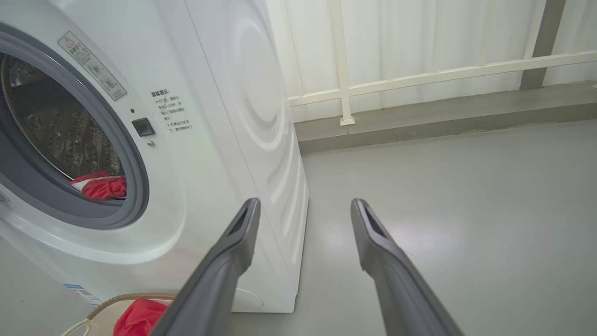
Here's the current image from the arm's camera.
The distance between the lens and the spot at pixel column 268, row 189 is 419 mm.
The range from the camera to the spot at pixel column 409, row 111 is 1098 mm.
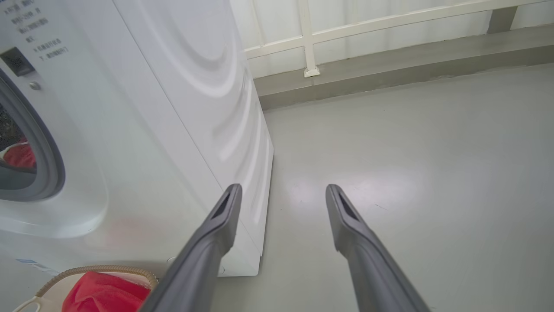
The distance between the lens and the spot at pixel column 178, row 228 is 307 mm.
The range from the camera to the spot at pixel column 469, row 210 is 440 mm.
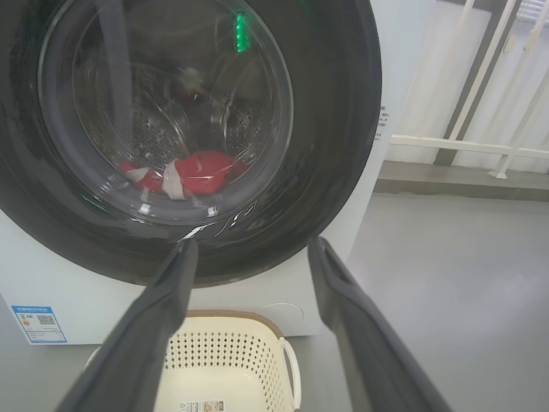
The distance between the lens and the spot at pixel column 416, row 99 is 1272 mm.
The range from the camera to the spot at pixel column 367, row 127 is 333 mm.
